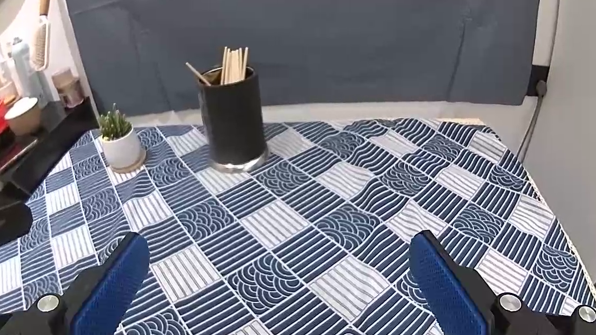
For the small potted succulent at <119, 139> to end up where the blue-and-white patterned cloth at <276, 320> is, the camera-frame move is 0.296 meters to the right, 0.211 meters down and 0.229 meters back.
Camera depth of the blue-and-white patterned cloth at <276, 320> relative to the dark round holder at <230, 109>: closer.
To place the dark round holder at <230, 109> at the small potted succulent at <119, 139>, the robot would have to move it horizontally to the left in the image.
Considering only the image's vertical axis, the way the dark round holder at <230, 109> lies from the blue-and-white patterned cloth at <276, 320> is up.
